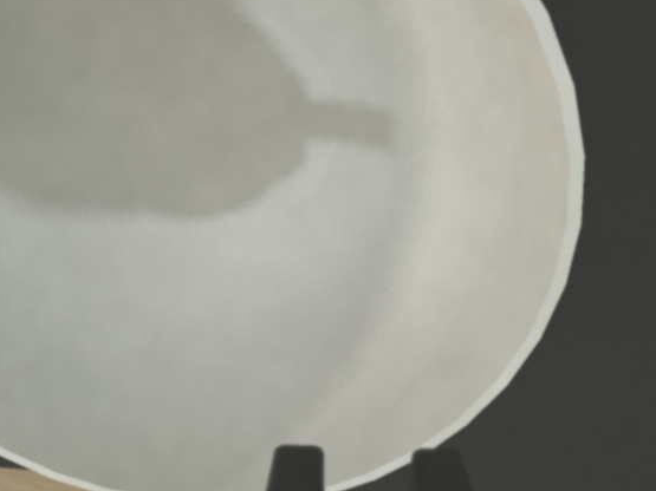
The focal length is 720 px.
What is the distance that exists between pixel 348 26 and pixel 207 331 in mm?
109

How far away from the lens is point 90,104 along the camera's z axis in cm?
22.5

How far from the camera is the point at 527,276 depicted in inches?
7.12

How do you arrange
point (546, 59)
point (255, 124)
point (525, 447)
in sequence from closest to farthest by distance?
point (546, 59) → point (255, 124) → point (525, 447)

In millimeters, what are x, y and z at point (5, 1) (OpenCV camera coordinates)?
(-87, -66, 193)

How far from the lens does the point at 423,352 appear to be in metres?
0.213

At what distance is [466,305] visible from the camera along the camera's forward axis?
20.4cm

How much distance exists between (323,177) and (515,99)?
0.261 feet

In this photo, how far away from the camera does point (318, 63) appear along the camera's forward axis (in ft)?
0.717

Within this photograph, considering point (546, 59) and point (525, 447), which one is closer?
point (546, 59)

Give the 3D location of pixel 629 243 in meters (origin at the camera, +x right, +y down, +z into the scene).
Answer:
(0.103, -0.001, 0.251)

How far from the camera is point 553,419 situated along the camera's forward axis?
0.290 meters

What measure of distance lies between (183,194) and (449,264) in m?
0.091

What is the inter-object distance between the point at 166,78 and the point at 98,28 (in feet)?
0.078

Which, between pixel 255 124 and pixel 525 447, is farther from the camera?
pixel 525 447

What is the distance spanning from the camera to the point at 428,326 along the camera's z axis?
0.215 metres

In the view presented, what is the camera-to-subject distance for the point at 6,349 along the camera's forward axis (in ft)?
0.708
